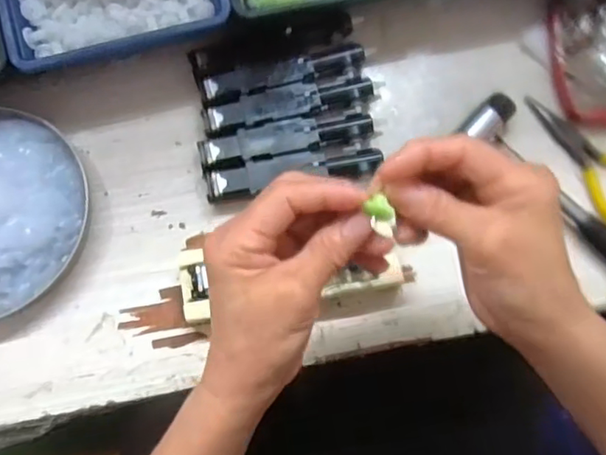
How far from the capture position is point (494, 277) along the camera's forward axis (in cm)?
26.4

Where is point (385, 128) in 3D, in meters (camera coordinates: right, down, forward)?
(0.060, -0.072, 0.420)

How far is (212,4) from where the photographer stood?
379 millimetres

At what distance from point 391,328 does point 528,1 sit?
0.902 ft

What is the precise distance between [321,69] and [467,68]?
11.3cm

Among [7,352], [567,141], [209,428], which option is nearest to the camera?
[209,428]

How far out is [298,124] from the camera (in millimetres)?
397

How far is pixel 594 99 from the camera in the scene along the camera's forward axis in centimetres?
42.9

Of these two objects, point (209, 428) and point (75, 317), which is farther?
point (75, 317)

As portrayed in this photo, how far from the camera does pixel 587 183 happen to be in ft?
1.349

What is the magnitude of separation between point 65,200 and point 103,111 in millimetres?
73

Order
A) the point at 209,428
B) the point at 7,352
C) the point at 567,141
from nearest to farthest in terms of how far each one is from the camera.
the point at 209,428 → the point at 7,352 → the point at 567,141

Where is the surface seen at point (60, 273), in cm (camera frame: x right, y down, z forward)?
(-16.3, 3.0, 38.7)

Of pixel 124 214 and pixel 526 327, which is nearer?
pixel 526 327

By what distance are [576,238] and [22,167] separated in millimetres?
375

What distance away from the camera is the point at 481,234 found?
261mm

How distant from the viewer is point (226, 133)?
0.396m

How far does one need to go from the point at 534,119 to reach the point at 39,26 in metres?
0.350

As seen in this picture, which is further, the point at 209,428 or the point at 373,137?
the point at 373,137

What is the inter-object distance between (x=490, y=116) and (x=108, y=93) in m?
0.273

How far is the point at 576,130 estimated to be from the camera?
418mm

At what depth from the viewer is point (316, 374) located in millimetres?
473

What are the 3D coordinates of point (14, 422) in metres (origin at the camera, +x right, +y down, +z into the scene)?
(-0.180, 0.121, 0.363)
